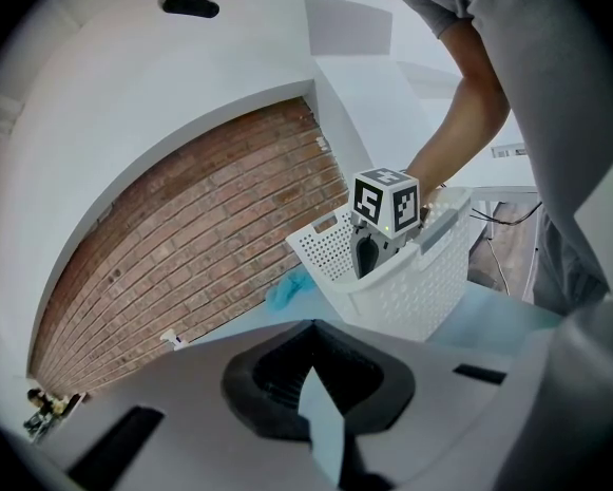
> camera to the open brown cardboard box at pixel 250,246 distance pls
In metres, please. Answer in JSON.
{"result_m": null}
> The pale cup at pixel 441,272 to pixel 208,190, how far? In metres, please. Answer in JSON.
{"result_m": null}
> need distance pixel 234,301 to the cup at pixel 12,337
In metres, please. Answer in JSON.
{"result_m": null}
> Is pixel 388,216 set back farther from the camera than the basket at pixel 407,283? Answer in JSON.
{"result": true}
